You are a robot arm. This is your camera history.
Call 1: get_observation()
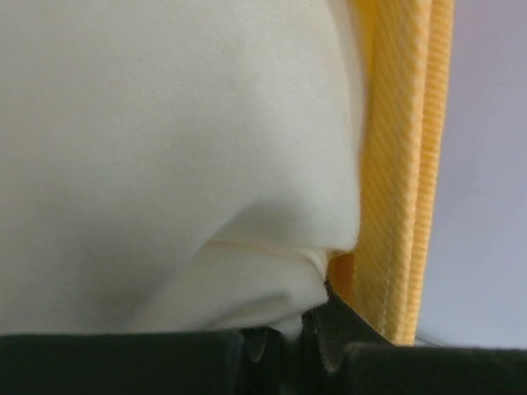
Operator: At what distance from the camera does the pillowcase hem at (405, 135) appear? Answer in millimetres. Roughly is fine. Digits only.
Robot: 119
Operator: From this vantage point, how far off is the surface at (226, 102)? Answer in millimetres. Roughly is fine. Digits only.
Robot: 95
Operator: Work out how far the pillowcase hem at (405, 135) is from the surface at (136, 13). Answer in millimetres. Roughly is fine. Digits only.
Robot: 74
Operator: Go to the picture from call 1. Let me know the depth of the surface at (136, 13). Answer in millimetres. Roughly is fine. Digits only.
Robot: 92
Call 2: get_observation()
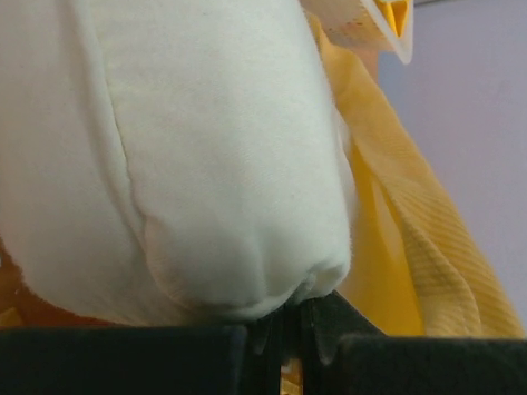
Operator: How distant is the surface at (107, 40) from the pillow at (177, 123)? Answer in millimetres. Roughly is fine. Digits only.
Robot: 21
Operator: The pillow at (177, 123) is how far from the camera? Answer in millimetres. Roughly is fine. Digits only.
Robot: 86
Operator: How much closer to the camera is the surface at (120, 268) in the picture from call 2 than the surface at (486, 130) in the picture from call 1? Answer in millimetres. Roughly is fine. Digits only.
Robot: 434
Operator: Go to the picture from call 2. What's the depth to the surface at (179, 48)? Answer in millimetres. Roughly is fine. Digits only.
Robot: 87
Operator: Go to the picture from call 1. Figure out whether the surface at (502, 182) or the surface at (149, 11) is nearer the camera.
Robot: surface at (149, 11)
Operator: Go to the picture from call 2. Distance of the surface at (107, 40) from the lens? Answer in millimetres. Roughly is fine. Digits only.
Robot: 87
